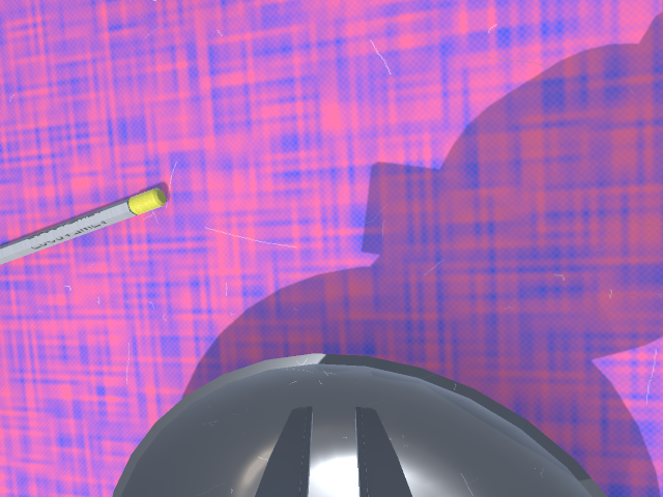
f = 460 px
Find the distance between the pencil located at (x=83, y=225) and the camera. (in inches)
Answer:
7.1 in
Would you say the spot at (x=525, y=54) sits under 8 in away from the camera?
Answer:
yes
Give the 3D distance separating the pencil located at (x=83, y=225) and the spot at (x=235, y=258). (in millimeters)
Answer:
63 mm
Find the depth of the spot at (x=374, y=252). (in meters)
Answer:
0.162 m
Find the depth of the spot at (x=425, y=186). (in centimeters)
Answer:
15.6 cm
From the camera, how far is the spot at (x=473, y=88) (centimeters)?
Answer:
14.9 cm
